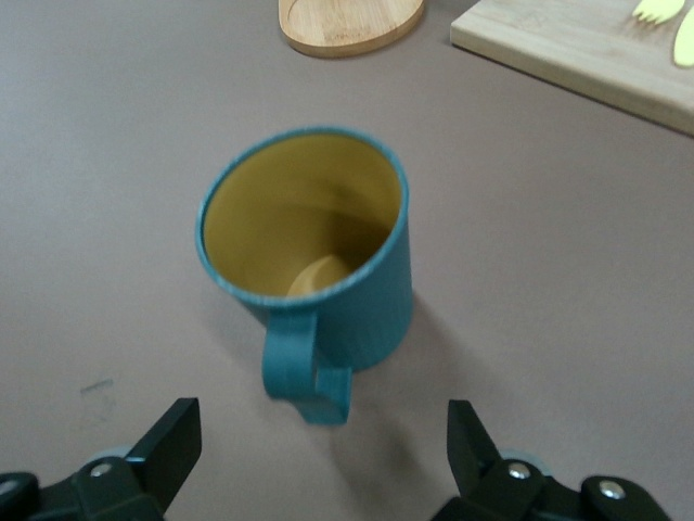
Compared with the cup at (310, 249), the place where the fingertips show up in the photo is lower.
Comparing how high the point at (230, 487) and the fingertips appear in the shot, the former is lower.
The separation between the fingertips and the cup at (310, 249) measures 103 millimeters.
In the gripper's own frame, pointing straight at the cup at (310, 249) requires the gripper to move up.
